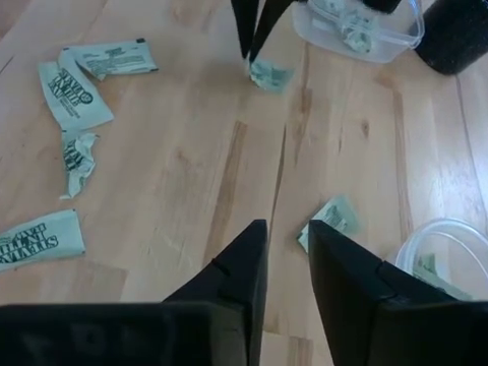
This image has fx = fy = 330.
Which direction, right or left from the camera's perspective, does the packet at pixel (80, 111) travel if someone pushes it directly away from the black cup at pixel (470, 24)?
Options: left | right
left
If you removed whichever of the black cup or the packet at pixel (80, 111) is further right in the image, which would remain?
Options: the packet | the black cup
the packet
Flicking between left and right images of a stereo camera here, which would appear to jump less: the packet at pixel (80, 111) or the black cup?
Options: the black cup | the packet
the black cup
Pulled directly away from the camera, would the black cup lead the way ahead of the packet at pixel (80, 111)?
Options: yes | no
yes
